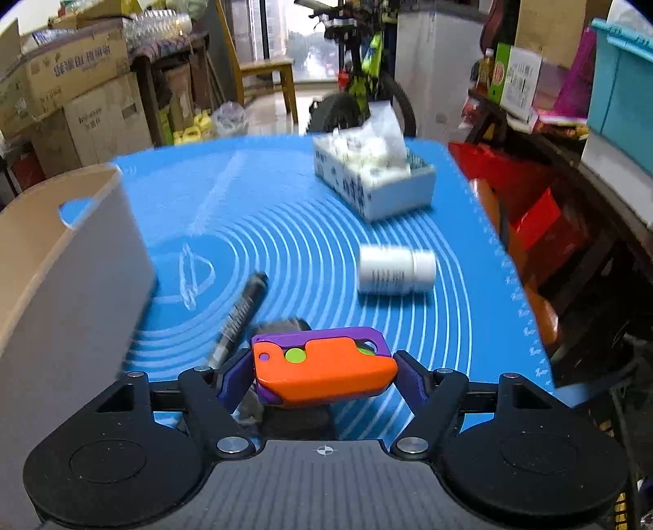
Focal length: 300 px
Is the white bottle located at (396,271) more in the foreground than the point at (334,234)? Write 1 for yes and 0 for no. 1
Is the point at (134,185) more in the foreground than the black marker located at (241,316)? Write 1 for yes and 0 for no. 0
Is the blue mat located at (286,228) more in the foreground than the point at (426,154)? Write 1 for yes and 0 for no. 1
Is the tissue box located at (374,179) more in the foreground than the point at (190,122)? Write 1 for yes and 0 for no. 1
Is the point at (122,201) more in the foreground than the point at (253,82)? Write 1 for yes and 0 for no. 1
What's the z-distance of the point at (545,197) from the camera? Approximately 23.1 in.
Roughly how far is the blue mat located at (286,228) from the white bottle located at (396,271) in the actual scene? Approximately 5.5 in.
